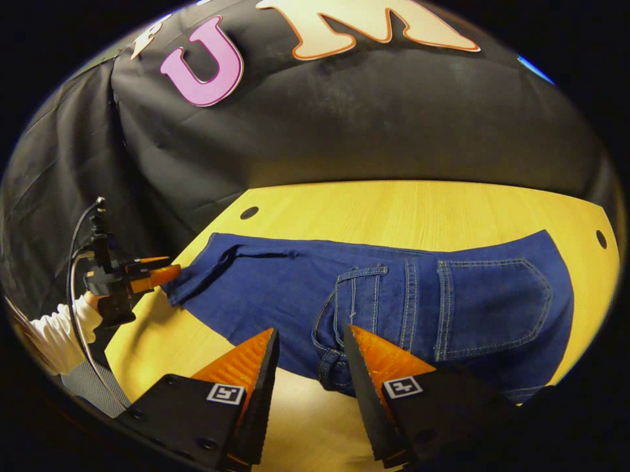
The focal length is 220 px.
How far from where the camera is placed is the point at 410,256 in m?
0.246

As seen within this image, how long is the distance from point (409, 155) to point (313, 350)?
40.8 centimetres

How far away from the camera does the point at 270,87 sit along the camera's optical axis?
329 millimetres

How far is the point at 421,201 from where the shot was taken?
0.346m

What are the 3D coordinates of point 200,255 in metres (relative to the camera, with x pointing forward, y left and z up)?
(0.427, 0.260, -0.049)

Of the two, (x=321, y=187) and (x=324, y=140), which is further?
(x=321, y=187)

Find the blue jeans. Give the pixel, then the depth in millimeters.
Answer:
[400,301], 181 millimeters

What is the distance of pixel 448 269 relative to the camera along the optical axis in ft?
0.617

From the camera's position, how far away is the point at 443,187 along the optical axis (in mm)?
360

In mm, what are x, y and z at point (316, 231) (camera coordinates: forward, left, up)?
(368, -3, 10)

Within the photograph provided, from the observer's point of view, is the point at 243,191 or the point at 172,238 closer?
the point at 243,191

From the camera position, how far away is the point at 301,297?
0.249m

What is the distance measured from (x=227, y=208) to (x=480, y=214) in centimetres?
64.2

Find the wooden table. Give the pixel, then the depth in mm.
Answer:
(413, 203), 348 mm

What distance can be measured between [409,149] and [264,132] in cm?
32.2

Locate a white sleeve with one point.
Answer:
(56, 331)

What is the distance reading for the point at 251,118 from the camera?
0.406 m

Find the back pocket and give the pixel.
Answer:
[492, 308]

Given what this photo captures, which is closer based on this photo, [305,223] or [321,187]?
[305,223]

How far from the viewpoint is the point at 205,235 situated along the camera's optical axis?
519 millimetres

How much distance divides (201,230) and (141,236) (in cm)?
26.6

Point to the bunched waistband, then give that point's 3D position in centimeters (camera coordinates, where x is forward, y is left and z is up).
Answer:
[331,367], at (15.2, -1.6, -13.1)
